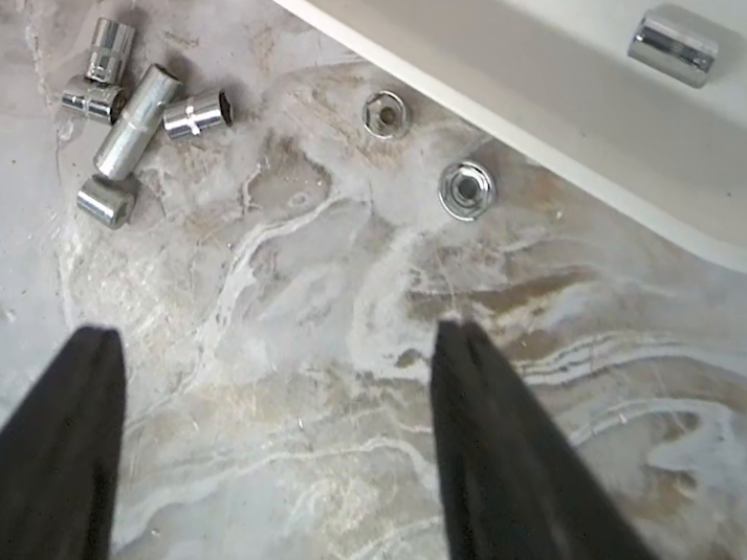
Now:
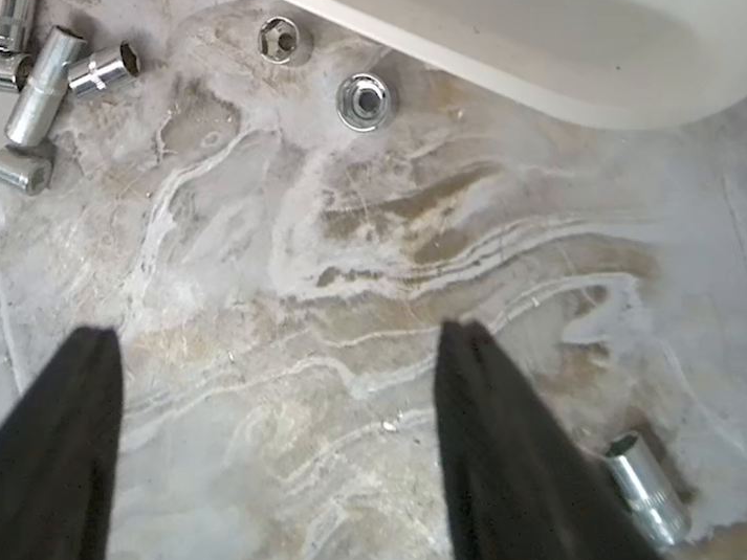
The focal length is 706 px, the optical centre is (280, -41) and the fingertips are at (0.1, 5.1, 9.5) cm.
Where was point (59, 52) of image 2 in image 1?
[156, 91]
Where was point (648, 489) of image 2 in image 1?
out of view
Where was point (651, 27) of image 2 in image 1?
out of view
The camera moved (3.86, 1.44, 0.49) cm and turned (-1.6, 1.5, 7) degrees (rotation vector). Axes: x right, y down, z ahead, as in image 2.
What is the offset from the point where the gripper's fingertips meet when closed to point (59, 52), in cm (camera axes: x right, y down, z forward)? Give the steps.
Match in image 1: (156, 91)
Lens distortion: small
Without the rotation = (156, 91) rotated by (1.6, -1.5, -7) degrees = (153, 87)
Disparity in x = 153 − 59 = 94 px
Pixels from centre = 153 − 280 = -127 px
Depth = (focal length × move right − pixels from centre × move ahead) / disparity = (706 × 3.86 − (-127) × 0.49) / 94 = (2725.16 − (-62.23)) / 94 = 2787.39 / 94 = 29.7 cm
Right of the camera ≈ -9.3 cm
Down from the camera ≈ 3.7 cm
From the fingertips = (right, down, depth) − fingertips = (-9.3, 3.7, 29.7) − (0.1, 5.1, 9.5) = (-9.4, -1.4, 20.2) cm
Between the fingers? no
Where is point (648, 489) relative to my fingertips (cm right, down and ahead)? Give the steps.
Match in image 1: out of view, so can't triangulate
Depth ≈ 21.6 cm
Right of the camera ≈ 11.3 cm
Down from the camera ≈ 15.2 cm
From the fingertips = (right, down, depth) − fingertips = (11.3, 15.2, 21.6) − (0.1, 5.1, 9.5) = (11.2, 10.1, 12.1) cm
Between the fingers? no
